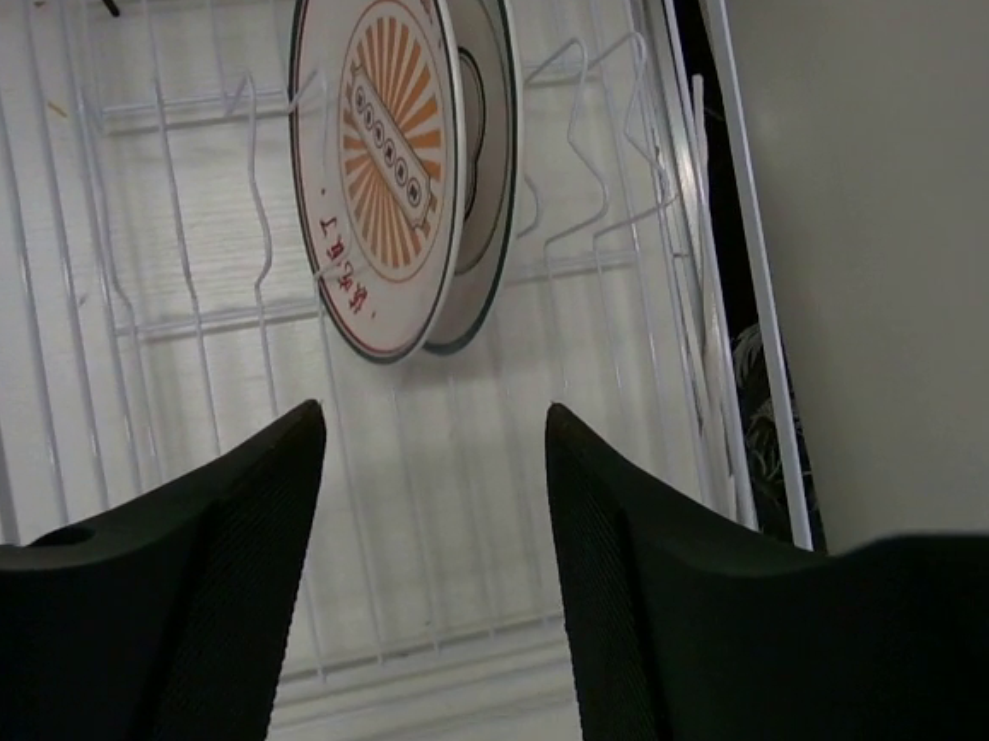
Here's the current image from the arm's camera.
### Which side of the dish rack at [108, 103] do I nudge, right or left, so it ends up closer to the middle of the image?
left

### Would shoving the dish rack at [108, 103] rightward bring it closer to the middle of the picture?
yes

